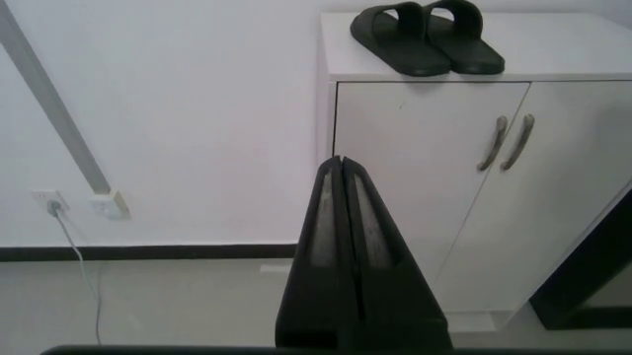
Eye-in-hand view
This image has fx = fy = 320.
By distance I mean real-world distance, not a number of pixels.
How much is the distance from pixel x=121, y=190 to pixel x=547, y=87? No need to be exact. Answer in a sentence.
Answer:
The real-world distance between pixel x=121, y=190 and pixel x=547, y=87 is approximately 84 cm.
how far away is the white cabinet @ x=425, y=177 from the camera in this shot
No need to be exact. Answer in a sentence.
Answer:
From the lens, the white cabinet @ x=425, y=177 is about 45 cm away.
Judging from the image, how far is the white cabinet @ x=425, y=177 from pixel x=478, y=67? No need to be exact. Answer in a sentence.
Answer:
The white cabinet @ x=425, y=177 and pixel x=478, y=67 sit about 16 cm from each other.
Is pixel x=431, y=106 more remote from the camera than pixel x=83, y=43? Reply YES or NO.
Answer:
NO
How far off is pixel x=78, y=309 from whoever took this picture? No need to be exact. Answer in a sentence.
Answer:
Pixel x=78, y=309 appears at a camera distance of 83 cm.
